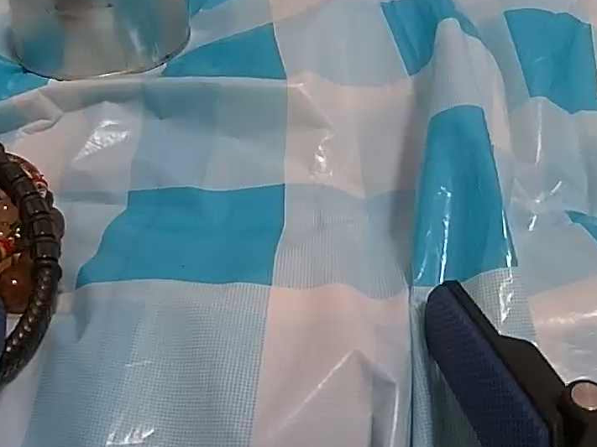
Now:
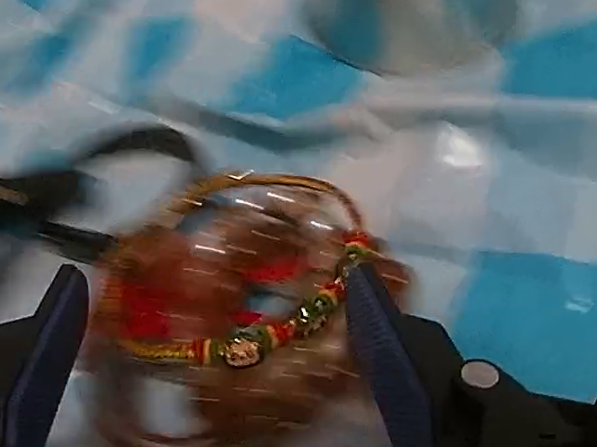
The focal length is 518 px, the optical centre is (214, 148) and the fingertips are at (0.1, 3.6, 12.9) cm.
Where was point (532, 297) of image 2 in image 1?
[175, 219]
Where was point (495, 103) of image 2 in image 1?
[142, 82]
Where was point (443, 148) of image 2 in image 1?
[102, 120]
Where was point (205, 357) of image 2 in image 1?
out of view
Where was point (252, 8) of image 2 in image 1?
out of view
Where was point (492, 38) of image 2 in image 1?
[161, 56]
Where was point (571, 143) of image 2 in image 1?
[208, 110]
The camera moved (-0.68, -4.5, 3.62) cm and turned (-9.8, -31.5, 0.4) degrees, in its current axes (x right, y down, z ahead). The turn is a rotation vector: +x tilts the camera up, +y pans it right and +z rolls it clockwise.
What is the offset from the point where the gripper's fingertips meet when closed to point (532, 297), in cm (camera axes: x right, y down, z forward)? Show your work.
Same point in image 1: (175, 219)
Lens distortion: too large to triangulate
Depth ≈ 11.3 cm
Right of the camera ≈ 8.3 cm
Down from the camera ≈ 3.9 cm
From the fingertips = (right, down, depth) - fingertips = (8.3, 3.9, 11.3) - (0.1, 3.6, 12.9) = (8.2, 0.3, -1.6) cm
Between the fingers? no
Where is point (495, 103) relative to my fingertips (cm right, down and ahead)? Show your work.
Same point in image 1: (142, 82)
Lens distortion: large, but it has little effect on this depth
Without the rotation = (142, 82) rotated by (9.8, 31.5, -0.4) degrees = (443, -23)
Shift in y = -23 - 103 = -126 px
Pixels from centre = -23 - 148 = -171 px
Depth = (focal length · move down - pixels from centre · move ahead) / shift = (518 · (-4.5) - (-171) · 3.62) / (-126) = (-2331 - (-619.02)) / (-126) = -1711.98 / (-126) = 13.6 cm
Right of the camera ≈ 8.3 cm
Down from the camera ≈ -1.3 cm
From the fingertips = (right, down, depth) - fingertips = (8.3, -1.3, 13.6) - (0.1, 3.6, 12.9) = (8.2, -4.9, 0.7) cm
Between the fingers? no
